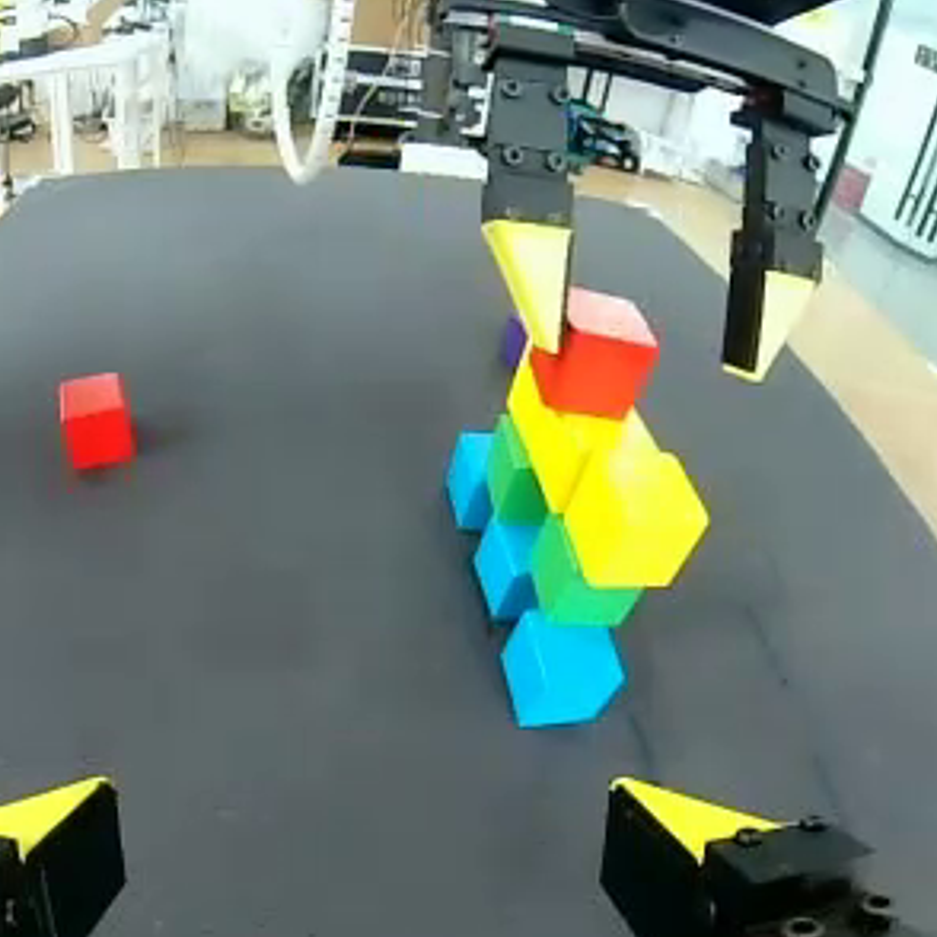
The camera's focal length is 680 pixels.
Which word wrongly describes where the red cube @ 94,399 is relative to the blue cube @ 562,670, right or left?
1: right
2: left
1: right
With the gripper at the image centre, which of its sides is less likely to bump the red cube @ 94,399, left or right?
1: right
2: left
1: right
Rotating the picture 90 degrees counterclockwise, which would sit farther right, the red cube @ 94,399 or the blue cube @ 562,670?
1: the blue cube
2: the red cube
1: the blue cube
